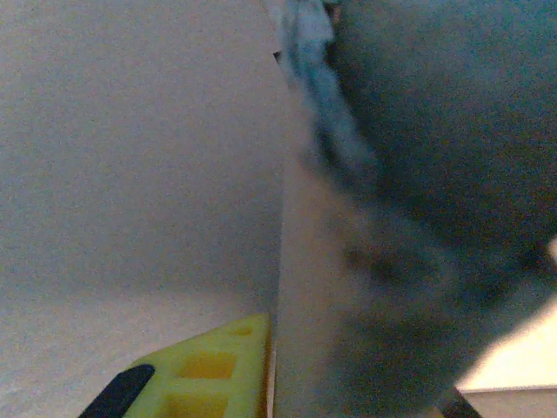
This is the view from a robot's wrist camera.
Is the spot at (135, 206) more than 0.1 m from where the picture was taken?
A) No
B) Yes
Answer: B
Is the spot at (189, 99) more than 0.3 m from where the picture was taken?
A) No
B) Yes
Answer: A
Is the spot at (36, 31) more than 0.3 m from where the picture was taken?
A) No
B) Yes
Answer: A
Is the spot at (221, 206) more than 0.07 m from where the picture was taken?
A) No
B) Yes
Answer: B
Is the spot at (239, 169) more than 0.1 m from where the picture was taken?
A) Yes
B) No
Answer: A
Is the spot at (183, 131) more than 0.4 m from where the picture was taken?
A) Yes
B) No
Answer: B
Estimate depth: the spot at (22, 306).
A) 0.277 m
B) 0.140 m
Answer: B
Let me check the distance from the spot at (221, 206) to the spot at (135, 206).
A) 0.038 m
B) 0.021 m
Answer: A
